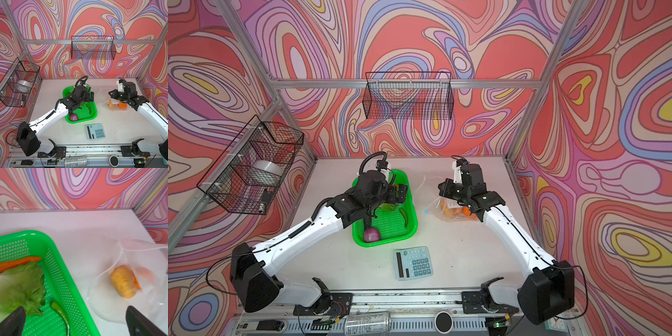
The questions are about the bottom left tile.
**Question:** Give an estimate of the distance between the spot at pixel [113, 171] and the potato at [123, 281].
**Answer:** 460 millimetres.

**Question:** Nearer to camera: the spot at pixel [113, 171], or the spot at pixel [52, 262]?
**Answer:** The spot at pixel [52, 262].

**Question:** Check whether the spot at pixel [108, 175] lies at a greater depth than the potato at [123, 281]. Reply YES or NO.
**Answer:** YES.

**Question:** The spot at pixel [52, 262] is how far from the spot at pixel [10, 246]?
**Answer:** 126 millimetres.

